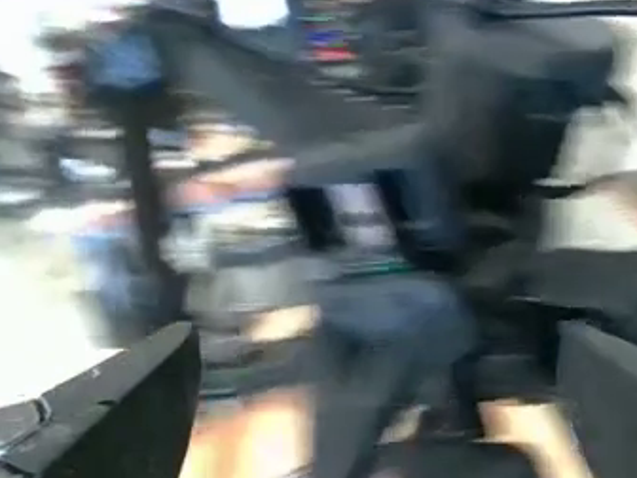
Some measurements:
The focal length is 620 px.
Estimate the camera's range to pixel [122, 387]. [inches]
3.2 in.
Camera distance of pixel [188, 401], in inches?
Close to 3.7 in.
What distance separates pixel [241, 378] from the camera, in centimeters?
The camera is 69.6 cm from pixel [241, 378].
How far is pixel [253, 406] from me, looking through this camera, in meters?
Looks like 0.675 m.
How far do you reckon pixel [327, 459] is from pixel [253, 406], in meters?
approx 0.508 m
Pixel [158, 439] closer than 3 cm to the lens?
no
